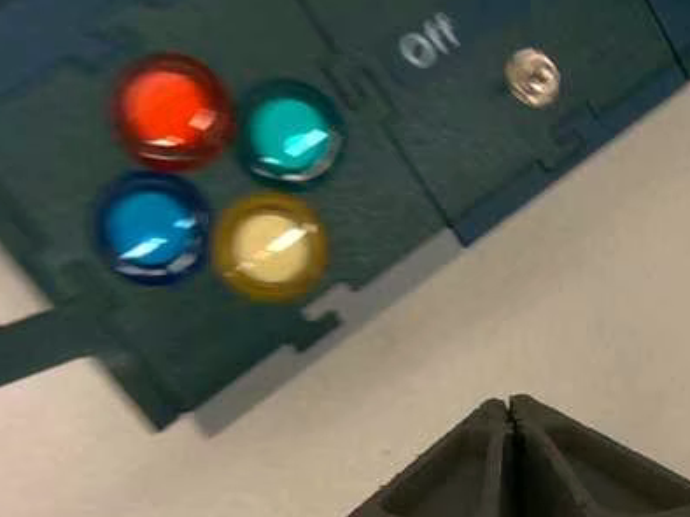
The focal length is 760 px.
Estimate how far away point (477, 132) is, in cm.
24.3
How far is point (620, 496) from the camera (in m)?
0.093
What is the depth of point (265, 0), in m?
0.220
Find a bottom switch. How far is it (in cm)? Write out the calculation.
Location: (531, 77)
Opposite edges: (532, 48), (532, 107)
Span in the image = 107 - 48 = 59 px
Physical span ~ 1.9 cm
Distance = focal length * physical span / span in the image = 760 * 1.9 / 59 = 24.5 cm
